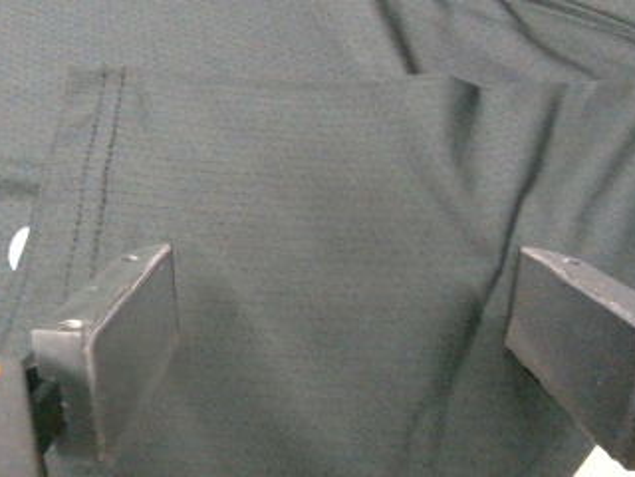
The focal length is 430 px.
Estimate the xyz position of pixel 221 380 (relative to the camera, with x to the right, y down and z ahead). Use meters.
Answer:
(-0.024, 0.035, 0.105)

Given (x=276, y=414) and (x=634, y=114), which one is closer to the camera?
(x=276, y=414)

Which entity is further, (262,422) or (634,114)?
(634,114)

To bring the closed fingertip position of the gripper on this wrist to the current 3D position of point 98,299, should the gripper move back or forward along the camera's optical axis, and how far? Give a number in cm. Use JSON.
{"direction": "back", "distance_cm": 4.5}

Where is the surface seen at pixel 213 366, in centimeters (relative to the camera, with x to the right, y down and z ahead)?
(-2.6, 3.2, 10.6)

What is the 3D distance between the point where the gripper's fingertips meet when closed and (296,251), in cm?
1.2

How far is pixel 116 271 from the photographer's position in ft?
0.251

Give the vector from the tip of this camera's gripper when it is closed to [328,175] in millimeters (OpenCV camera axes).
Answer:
(-2, -25, 13)

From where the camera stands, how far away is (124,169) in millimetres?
125

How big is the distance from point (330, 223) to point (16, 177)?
9.3cm

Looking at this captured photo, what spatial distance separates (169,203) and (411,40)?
97 millimetres

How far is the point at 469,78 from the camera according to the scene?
0.465 ft

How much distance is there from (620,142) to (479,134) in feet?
0.139

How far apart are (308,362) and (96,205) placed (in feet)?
0.242

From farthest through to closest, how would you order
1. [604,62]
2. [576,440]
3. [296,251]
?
[604,62] → [296,251] → [576,440]

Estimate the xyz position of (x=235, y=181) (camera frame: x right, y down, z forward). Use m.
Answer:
(-0.024, -0.016, 0.124)

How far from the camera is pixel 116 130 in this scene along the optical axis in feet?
0.428

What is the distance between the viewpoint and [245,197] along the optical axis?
0.401ft

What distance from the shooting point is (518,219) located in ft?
0.405

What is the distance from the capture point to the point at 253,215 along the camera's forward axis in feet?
0.394

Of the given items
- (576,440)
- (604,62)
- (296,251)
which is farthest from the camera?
(604,62)

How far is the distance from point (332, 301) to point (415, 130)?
0.059 metres

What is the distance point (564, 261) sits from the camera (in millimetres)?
82

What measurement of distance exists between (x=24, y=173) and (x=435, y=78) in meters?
0.129

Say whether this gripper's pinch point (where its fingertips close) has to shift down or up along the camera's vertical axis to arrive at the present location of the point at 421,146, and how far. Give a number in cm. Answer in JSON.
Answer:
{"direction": "up", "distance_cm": 3.4}

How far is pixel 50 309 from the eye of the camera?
4.15 inches

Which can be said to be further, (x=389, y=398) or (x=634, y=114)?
(x=634, y=114)
